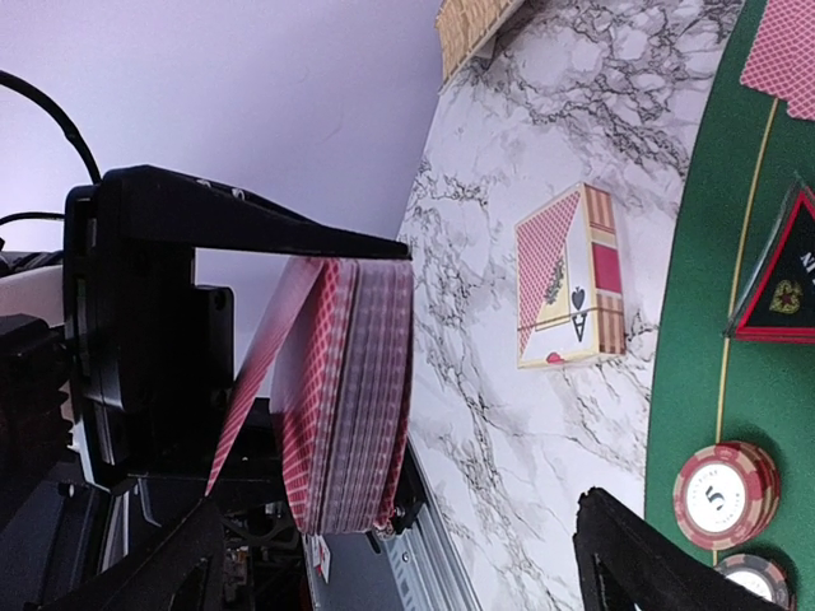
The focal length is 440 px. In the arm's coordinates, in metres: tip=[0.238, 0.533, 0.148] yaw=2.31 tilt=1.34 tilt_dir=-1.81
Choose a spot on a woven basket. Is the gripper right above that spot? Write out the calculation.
Woven basket: at (465, 22)
Going straight down, the gripper lands at: (402, 524)
Gap right in the picture ≈ -0.059 m, ignoring height (the point only appears right of the landing spot because of the viewpoint)
Gap up in the picture ≈ 0.429 m
Picture right, in the arm's axes = (cos(yaw), sin(yaw)) = (cos(2.31), sin(2.31)) = (-0.674, 0.739)
Picture up, in the arm's axes = (-sin(yaw), cos(yaw)) = (-0.739, -0.674)
Move = gap right × picture right + gap up × picture up = -0.059 × (-0.674, 0.739) + 0.429 × (-0.739, -0.674) = (-0.277, -0.333) m
Goal = tip + move = (0.238, 0.533) + (-0.277, -0.333) = (-0.039, 0.200) m
Length of the move = √((-0.277)² + (-0.333)²) = 0.433 m
Lined up (within 0.02 m)? 0.433 ≥ 0.02, so no
